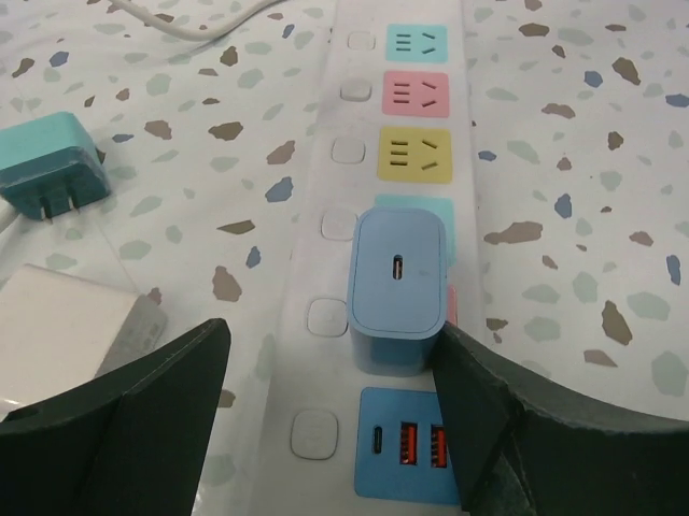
<question>Tell which is farther away: the spot at (338, 320) or the spot at (436, 460). Answer in a sentence.</question>
<answer>Between the spot at (338, 320) and the spot at (436, 460), the more distant from the lens is the spot at (338, 320).</answer>
<question>The spot at (39, 428) — depth? Answer in a sentence.</question>
<answer>From the viewpoint of this photo, the spot at (39, 428) is 0.060 meters away.</answer>
<question>When you look at this photo, can you tell me which of the two, the spot at (234, 470) or the spot at (379, 72), is positioned farther away from the camera that took it? Answer in a sentence.</question>
<answer>Of the two, the spot at (234, 470) and the spot at (379, 72), the farther is the spot at (379, 72).</answer>
<question>Next, the distance between the spot at (198, 266) and the spot at (436, 460). Answer in a sentence.</question>
<answer>The distance separating the spot at (198, 266) and the spot at (436, 460) is roughly 0.137 meters.</answer>
